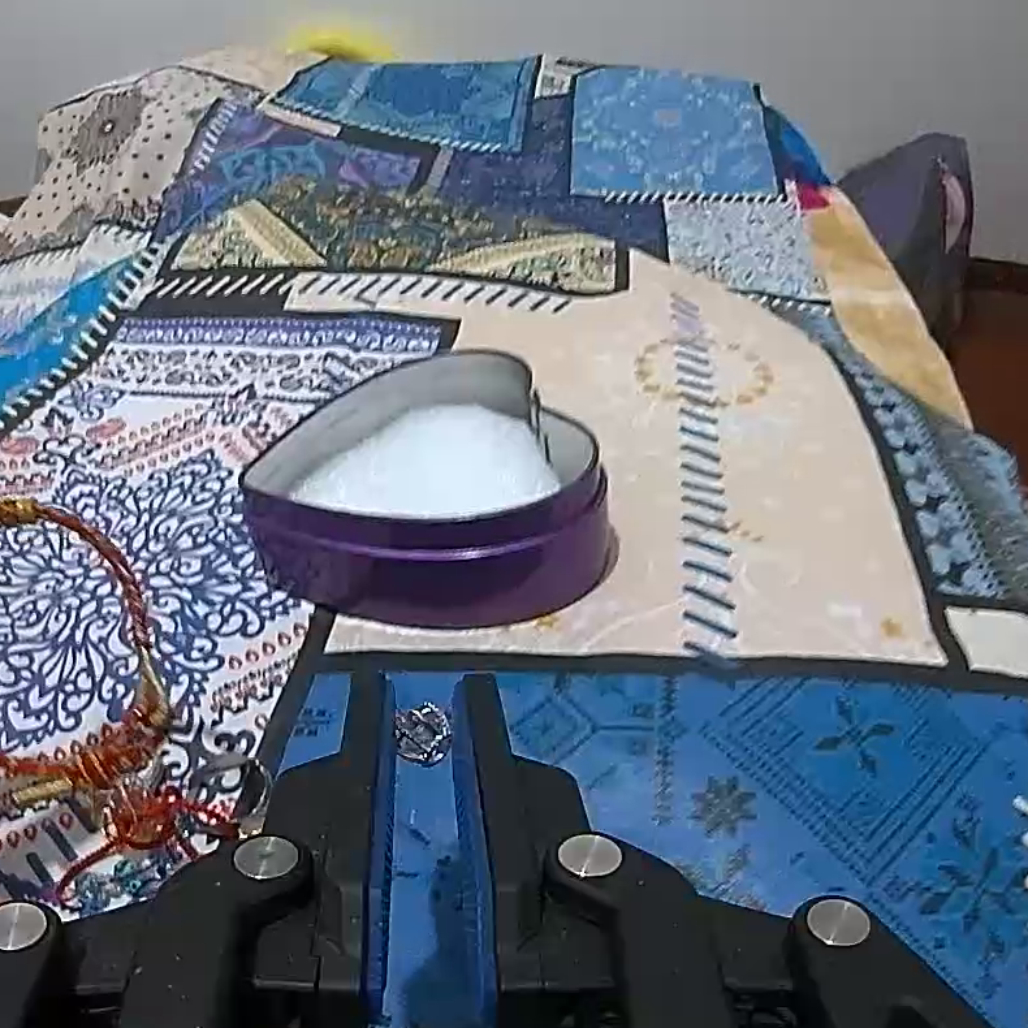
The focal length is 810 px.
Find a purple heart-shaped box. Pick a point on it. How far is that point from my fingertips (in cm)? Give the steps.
Where the fingertips would meet: pixel (412, 724), depth ≈ 12.9 cm
Purple heart-shaped box: pixel (509, 566), depth ≈ 19.8 cm
Ahead = object depth - fingertip depth = 19.8 - 12.9 = 6.9 cm
Right of the fingertips ≈ 2.4 cm
Down from the fingertips ≈ -2.1 cm
Distance = √(ahead² + right² + down²) = √(6.9² + 2.4² + (-2.1)²) = 7.6 cm
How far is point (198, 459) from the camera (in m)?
0.31
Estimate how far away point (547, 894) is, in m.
0.08
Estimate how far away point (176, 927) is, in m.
0.07
